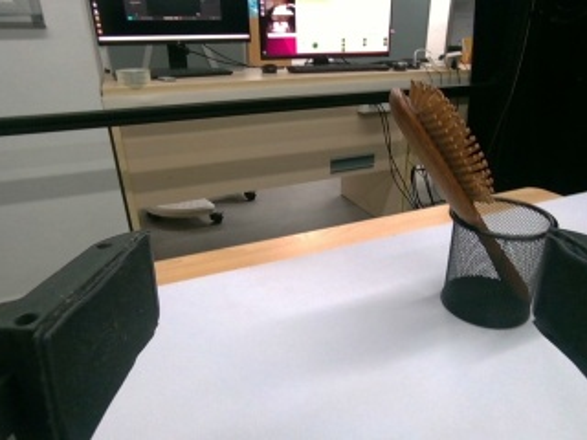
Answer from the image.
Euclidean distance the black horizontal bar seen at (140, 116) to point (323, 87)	72 centimeters
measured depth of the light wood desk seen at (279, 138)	154 centimeters
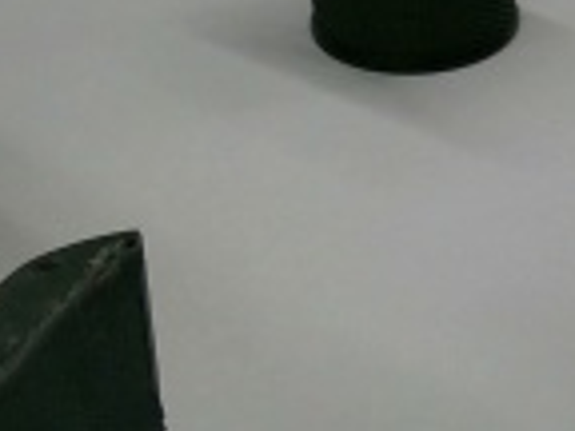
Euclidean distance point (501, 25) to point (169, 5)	14 centimeters
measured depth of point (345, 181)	27 centimeters
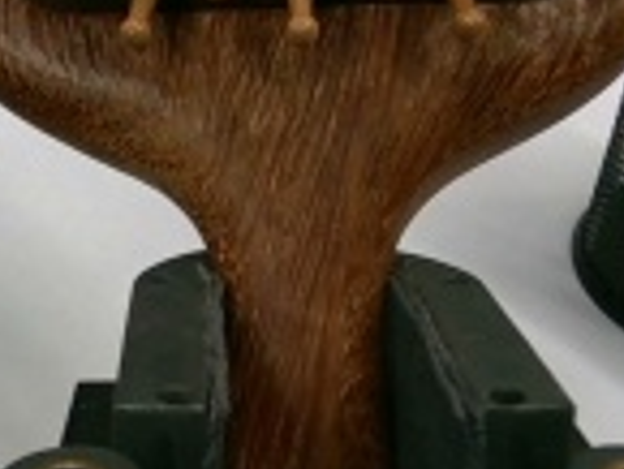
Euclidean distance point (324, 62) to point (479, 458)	4 centimeters
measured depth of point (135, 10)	9 centimeters
